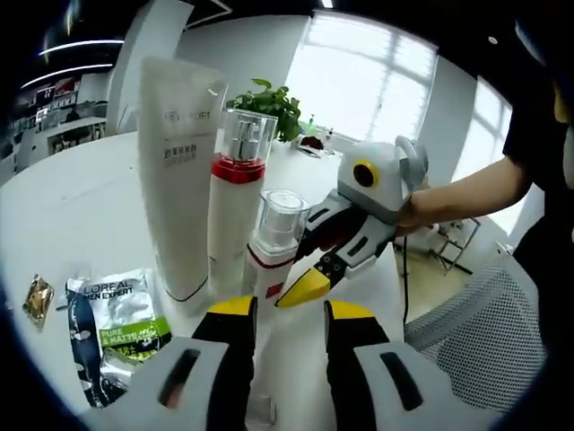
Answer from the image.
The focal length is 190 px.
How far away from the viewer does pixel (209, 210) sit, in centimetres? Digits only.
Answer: 13.4
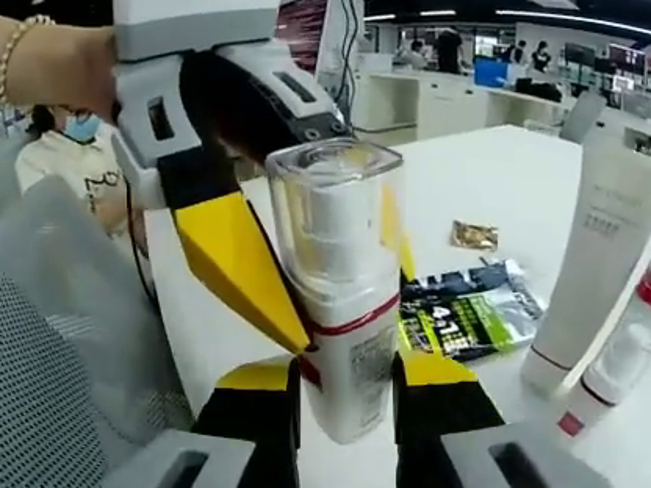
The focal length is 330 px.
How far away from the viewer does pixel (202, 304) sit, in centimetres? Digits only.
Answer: 32.6
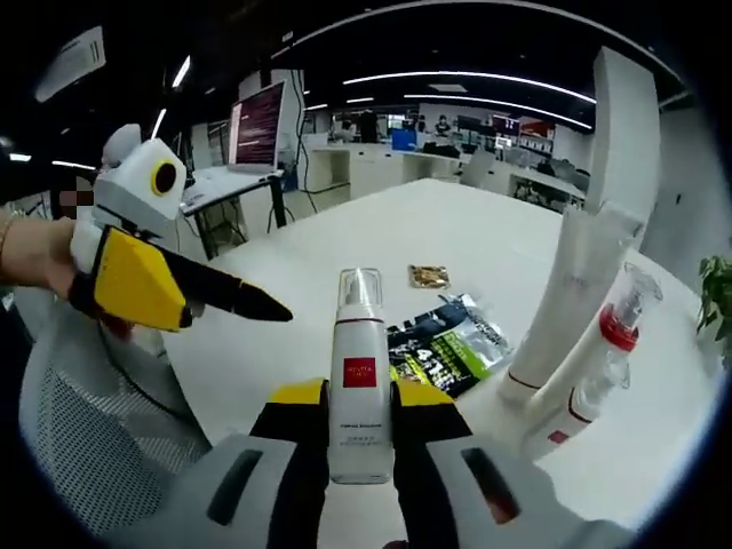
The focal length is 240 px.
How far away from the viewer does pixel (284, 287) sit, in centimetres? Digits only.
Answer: 36.9
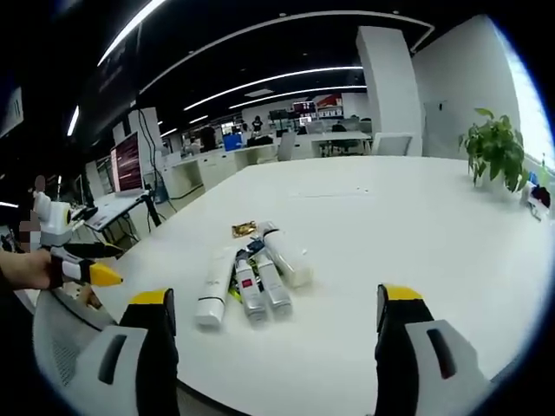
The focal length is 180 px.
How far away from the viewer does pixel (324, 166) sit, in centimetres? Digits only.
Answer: 91.3
